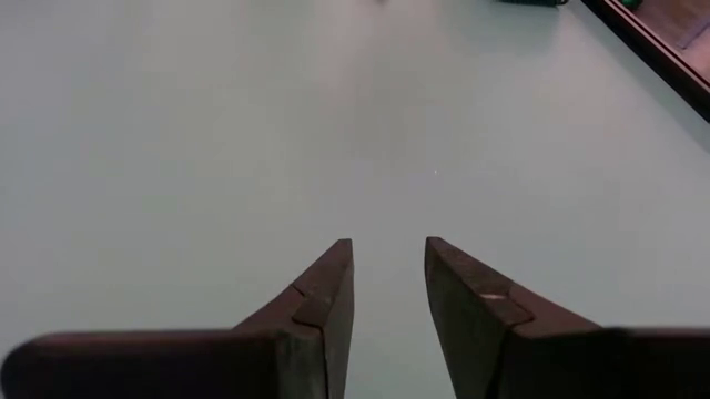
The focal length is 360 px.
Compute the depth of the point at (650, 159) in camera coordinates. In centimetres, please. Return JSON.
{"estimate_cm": 27.0}
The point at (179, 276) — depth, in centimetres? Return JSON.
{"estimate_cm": 16.3}
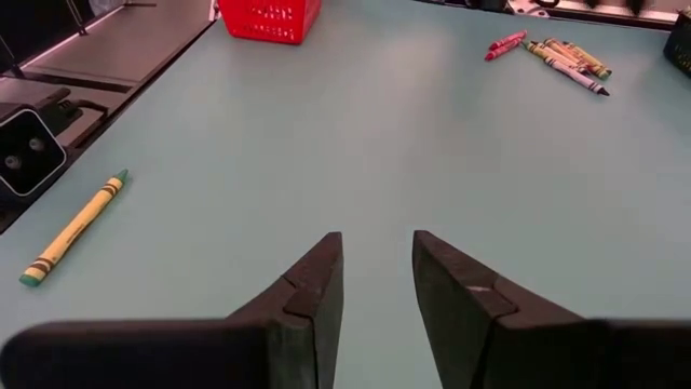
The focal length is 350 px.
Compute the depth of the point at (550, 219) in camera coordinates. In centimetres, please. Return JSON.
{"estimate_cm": 25.2}
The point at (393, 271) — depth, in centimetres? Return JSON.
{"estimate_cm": 21.2}
